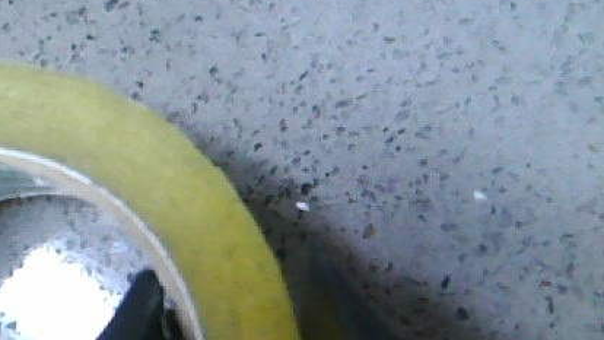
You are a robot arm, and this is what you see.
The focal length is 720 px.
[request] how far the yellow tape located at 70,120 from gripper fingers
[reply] About 4.3 cm from the yellow tape located at 70,120.
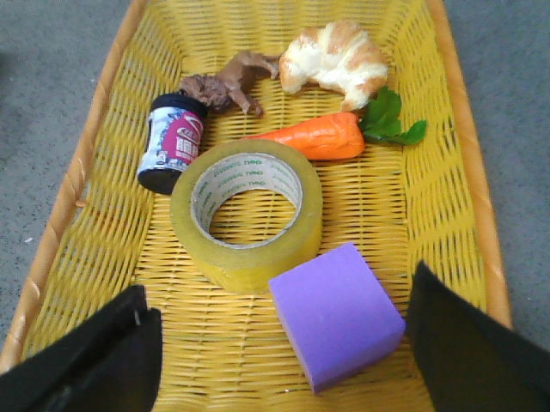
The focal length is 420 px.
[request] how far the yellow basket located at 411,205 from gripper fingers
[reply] About 24.4 cm from the yellow basket located at 411,205.
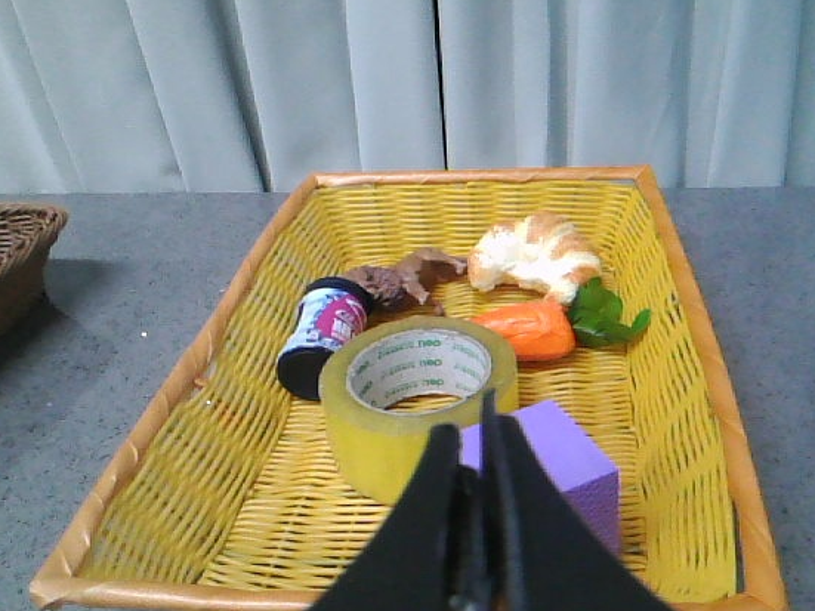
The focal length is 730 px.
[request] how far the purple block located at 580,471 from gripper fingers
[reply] About 20.1 cm from the purple block located at 580,471.
